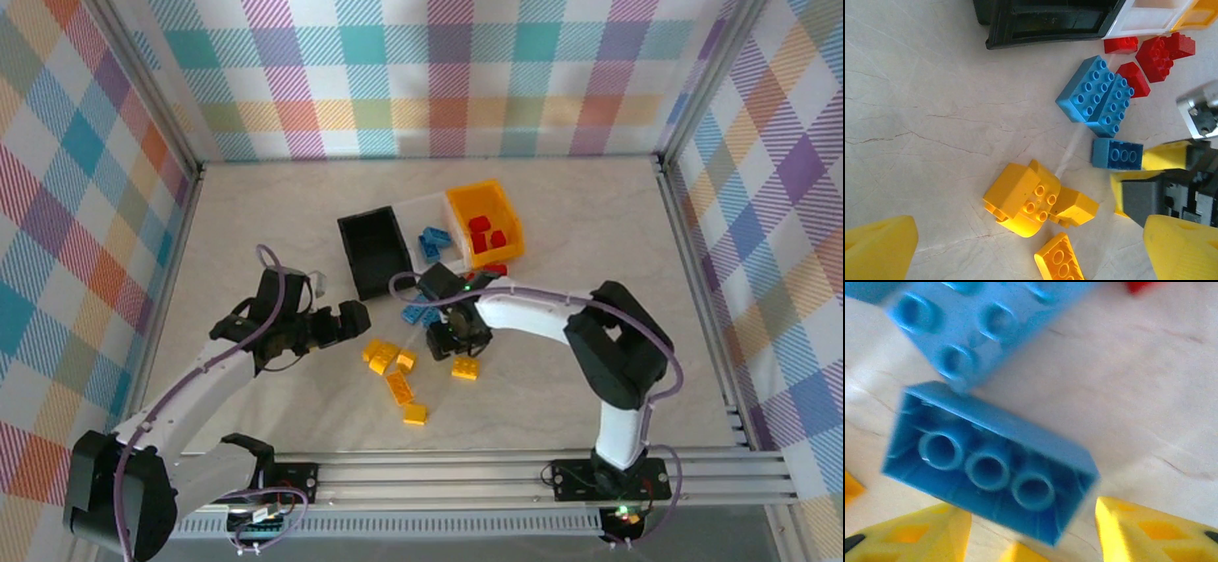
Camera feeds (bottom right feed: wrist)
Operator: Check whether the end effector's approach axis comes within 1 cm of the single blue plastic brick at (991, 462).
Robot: no
